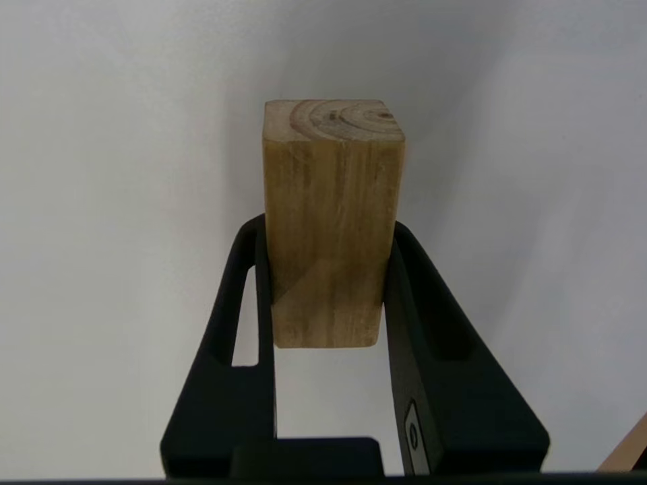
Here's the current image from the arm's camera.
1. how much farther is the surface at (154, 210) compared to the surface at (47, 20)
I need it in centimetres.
About 3.0 cm.
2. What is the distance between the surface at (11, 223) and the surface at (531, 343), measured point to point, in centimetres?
About 19.9 cm.
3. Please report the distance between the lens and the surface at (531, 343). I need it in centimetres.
About 17.7 cm.
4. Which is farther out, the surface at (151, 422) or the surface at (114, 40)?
The surface at (151, 422).
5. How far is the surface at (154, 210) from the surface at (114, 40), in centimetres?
About 5.2 cm.
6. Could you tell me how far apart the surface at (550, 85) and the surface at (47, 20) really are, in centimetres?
About 13.9 cm.
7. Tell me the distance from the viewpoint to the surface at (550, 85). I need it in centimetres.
About 12.6 cm.
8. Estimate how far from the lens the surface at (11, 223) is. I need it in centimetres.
About 14.2 cm.
